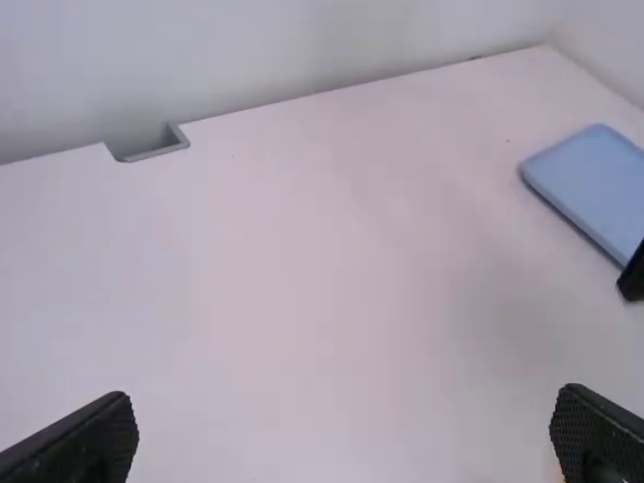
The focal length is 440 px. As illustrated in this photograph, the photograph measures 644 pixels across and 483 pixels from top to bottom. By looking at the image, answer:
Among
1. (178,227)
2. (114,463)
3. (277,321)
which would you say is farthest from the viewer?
(178,227)

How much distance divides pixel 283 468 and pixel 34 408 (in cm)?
14.4

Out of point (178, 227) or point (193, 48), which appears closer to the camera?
point (178, 227)

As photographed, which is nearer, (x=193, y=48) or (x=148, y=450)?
(x=148, y=450)

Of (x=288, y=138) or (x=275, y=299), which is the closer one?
(x=275, y=299)

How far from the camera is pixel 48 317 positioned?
0.914ft

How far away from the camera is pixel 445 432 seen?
294 mm

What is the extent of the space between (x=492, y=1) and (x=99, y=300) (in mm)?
646

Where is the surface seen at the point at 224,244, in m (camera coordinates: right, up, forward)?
(-0.076, -0.003, 0.347)

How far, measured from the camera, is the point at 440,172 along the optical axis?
0.480 metres

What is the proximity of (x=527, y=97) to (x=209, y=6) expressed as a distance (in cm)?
50.7

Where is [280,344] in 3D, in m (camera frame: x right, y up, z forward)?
(-0.029, -0.073, 0.305)

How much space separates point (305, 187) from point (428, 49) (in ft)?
1.131

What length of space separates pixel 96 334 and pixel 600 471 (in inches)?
11.06

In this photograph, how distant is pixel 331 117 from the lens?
49.4 centimetres

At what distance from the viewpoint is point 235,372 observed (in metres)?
0.285

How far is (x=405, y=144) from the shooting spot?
1.625 feet

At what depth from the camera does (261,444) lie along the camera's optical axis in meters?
0.261

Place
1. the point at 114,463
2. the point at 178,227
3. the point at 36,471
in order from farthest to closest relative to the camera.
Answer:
the point at 178,227, the point at 114,463, the point at 36,471

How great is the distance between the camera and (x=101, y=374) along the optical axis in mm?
265

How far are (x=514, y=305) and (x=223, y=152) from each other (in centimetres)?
30.4

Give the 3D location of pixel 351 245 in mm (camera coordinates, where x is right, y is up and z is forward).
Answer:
(26, -4, 379)

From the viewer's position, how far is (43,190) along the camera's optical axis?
0.338 meters
